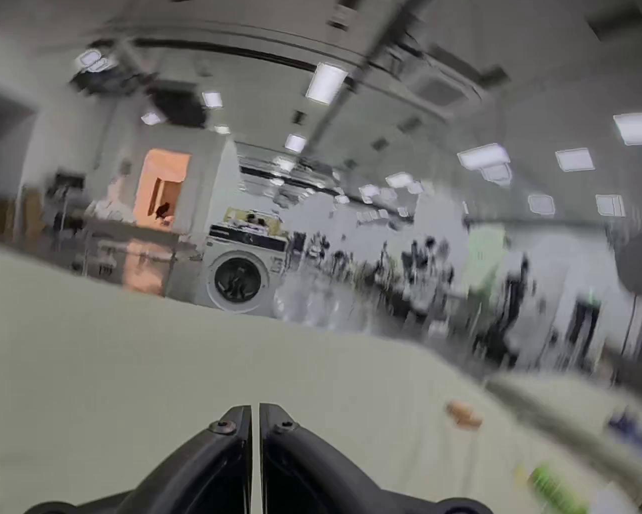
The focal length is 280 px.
- Guess how far pixel (x=101, y=277) is from the lens.
- It's 258 cm away.
- Guess how far pixel (x=280, y=268) is from the lens.
- It's 210 cm away.
- Guess how far pixel (x=31, y=235) is from the lens.
- It's 328 cm away.
- Guess how far pixel (x=98, y=337) is from the lens.
- It's 46 cm away.
- Guess how far pixel (x=410, y=306) is from the lens.
- It's 480 cm away.
- Guess how far pixel (x=90, y=126) is from the lens.
- It's 463 cm away.
- What's the depth of pixel (x=201, y=316) in this frame?
- Estimated at 80 cm.
- How far does pixel (x=201, y=316) sit from pixel (x=410, y=306)?
- Somewhere around 448 cm.
